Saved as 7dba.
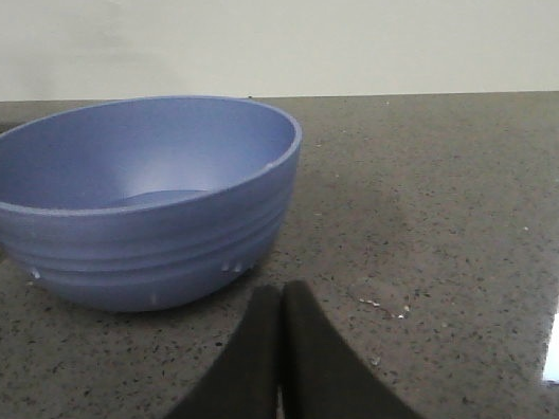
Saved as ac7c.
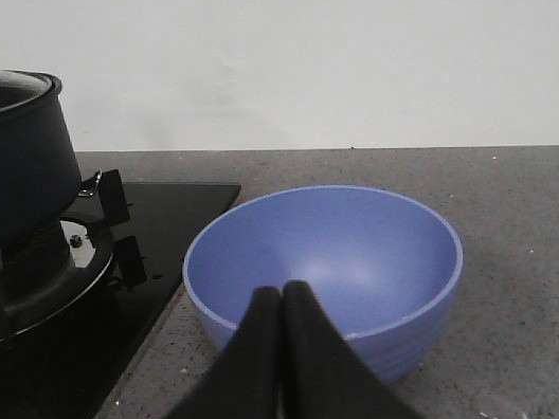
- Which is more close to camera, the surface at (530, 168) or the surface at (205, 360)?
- The surface at (205, 360) is closer to the camera.
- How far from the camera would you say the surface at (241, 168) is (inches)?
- Somewhere near 22.4 inches.
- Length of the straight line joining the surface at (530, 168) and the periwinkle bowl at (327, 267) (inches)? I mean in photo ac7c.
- Best guess: 10.5 inches.
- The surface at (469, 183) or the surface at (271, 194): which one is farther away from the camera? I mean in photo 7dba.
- It would be the surface at (469, 183).
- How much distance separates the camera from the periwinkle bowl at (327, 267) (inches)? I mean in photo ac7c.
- 13.7 inches from the camera.
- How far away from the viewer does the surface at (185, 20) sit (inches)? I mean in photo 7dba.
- 21.0 inches or so.
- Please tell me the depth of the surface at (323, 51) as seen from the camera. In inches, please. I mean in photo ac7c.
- Roughly 21.4 inches.
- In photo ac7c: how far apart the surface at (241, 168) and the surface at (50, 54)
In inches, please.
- Looks like 10.5 inches.
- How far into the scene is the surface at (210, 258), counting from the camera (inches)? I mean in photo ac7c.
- That's 12.5 inches.
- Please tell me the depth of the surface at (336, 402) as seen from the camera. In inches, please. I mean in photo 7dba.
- Roughly 2.8 inches from the viewpoint.
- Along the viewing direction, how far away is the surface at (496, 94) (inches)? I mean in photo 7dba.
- Roughly 21.1 inches from the viewpoint.
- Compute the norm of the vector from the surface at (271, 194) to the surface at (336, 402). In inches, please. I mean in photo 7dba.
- Around 5.5 inches, point to point.
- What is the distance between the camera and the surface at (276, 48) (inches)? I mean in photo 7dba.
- The surface at (276, 48) sits about 21.2 inches away.
